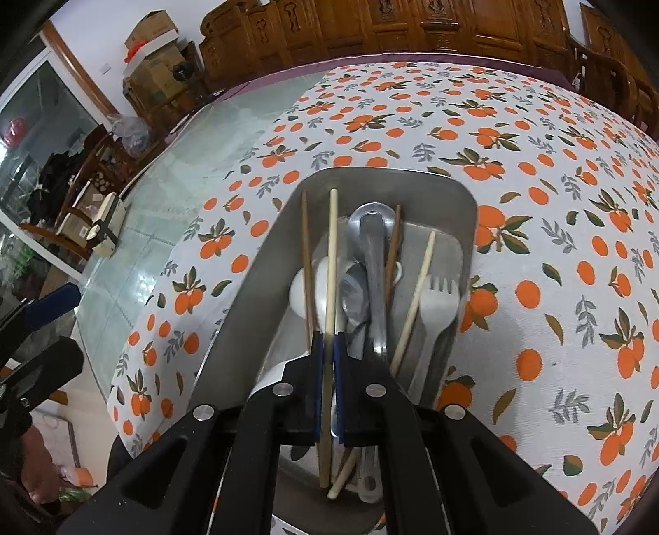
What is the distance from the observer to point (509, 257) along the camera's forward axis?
0.15 m

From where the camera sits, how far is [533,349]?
0.391ft

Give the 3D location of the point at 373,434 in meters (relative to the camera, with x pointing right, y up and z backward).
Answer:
(0.014, -0.048, -0.066)

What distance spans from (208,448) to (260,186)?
287 mm

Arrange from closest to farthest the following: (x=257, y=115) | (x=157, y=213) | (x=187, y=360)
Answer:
(x=187, y=360) → (x=157, y=213) → (x=257, y=115)

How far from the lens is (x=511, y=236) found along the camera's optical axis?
15.8 centimetres

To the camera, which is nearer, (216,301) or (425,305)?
(425,305)

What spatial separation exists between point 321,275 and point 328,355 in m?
0.06

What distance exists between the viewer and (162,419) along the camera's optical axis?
182 mm

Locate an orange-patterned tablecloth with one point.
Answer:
(556, 231)

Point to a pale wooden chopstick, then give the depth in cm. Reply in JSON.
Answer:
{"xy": [332, 264], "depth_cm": 14.5}

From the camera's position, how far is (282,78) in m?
0.93

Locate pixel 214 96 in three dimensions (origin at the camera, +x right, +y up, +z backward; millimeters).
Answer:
(-755, 1215, -1246)

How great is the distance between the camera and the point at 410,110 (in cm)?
27.4

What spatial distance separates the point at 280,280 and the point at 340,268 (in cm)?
4.4

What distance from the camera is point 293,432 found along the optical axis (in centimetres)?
6.5

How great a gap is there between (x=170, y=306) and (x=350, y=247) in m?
0.21

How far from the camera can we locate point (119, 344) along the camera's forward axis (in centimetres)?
26.4

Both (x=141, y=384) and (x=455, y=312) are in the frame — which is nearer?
(x=455, y=312)
